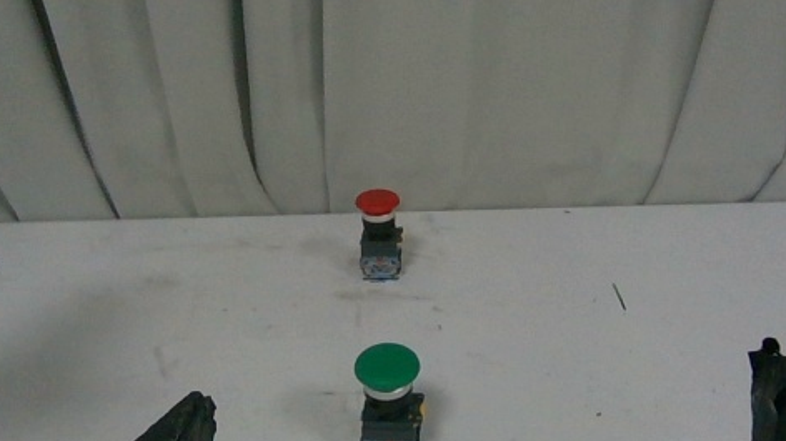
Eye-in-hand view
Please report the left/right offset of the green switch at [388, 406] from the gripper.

left: 17mm

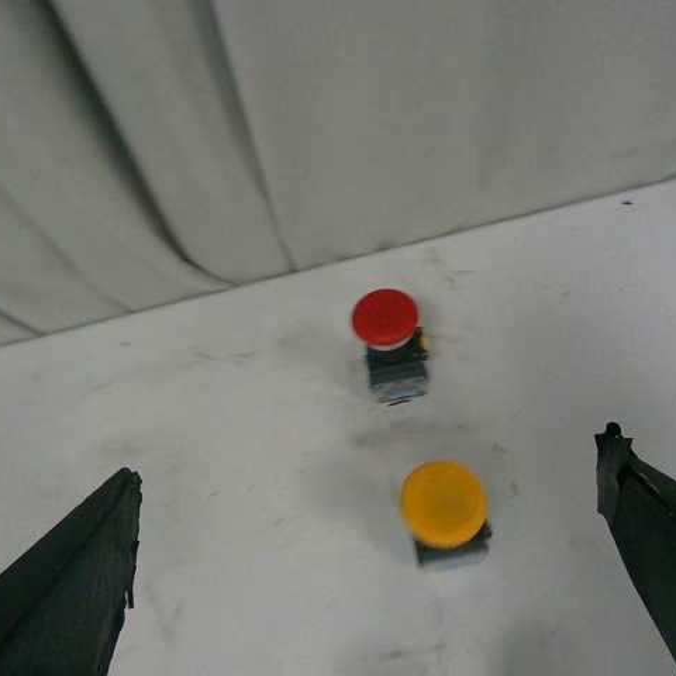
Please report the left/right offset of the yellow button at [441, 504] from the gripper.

right: 54mm

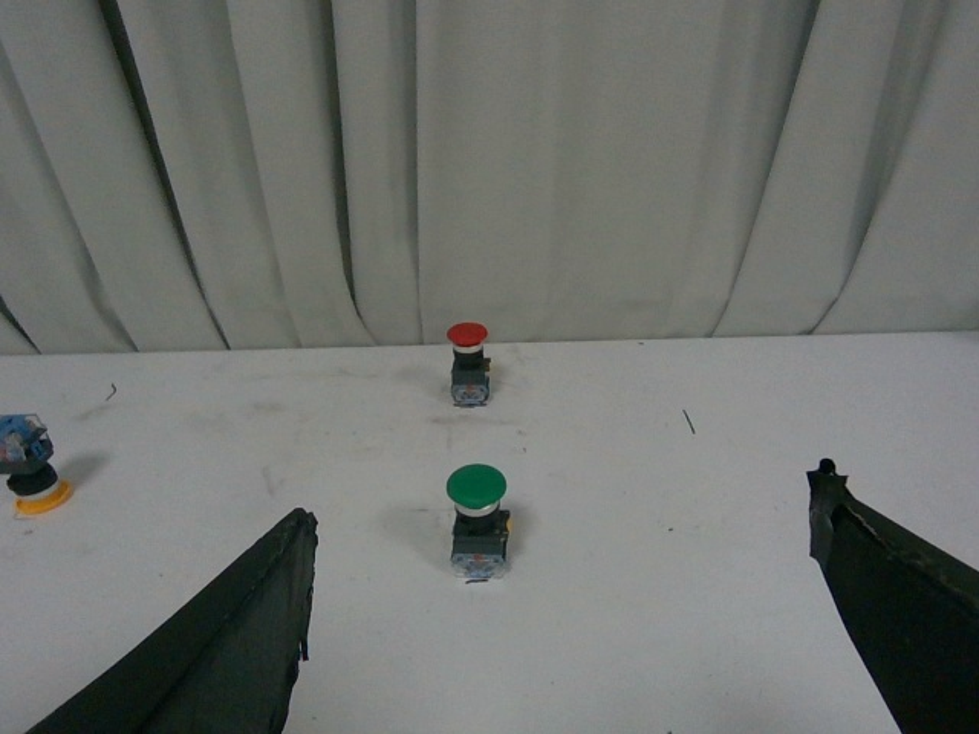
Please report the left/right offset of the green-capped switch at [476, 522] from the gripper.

left: 17mm

